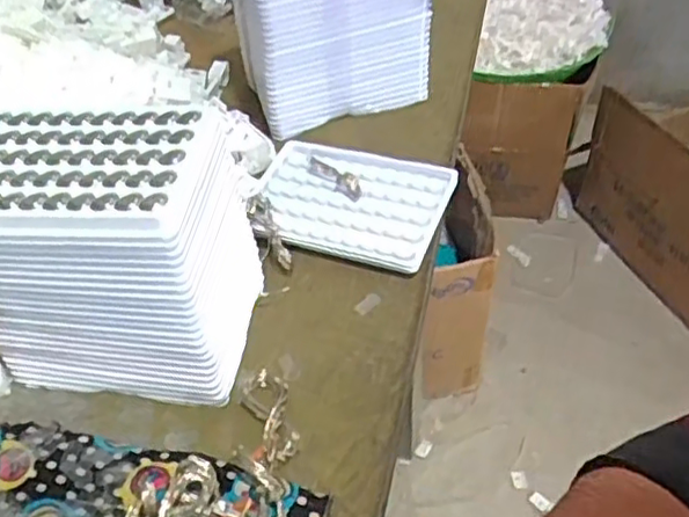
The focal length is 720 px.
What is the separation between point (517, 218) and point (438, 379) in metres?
0.469

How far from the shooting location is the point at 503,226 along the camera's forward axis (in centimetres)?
146.7

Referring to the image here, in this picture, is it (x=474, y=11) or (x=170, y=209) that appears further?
(x=474, y=11)

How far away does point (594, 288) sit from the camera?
1.332 meters

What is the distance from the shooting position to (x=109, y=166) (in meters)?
0.337

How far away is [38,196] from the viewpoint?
1.072 ft

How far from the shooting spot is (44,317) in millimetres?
363

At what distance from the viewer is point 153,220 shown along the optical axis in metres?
0.310

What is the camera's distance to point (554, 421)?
3.832ft

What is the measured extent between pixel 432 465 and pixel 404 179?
0.727 metres

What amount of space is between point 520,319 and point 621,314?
177 mm

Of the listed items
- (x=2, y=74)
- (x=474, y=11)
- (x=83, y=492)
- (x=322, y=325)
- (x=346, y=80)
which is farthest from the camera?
(x=474, y=11)

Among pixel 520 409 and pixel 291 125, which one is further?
pixel 520 409

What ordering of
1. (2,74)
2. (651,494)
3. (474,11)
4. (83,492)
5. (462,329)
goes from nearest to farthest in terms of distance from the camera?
(651,494)
(83,492)
(2,74)
(474,11)
(462,329)

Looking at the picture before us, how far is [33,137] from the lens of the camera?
0.360 meters

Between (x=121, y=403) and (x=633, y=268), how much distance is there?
1.149 meters

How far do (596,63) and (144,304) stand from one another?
45.54 inches

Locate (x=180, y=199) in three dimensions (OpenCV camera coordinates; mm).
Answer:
(-74, -26, 321)

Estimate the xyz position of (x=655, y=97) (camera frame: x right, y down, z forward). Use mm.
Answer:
(679, -350, 1605)

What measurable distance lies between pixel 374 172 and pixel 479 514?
0.729 meters

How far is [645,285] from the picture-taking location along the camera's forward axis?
52.12 inches

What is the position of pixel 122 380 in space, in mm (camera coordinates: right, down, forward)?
(-122, 67, 390)

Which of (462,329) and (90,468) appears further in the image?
(462,329)
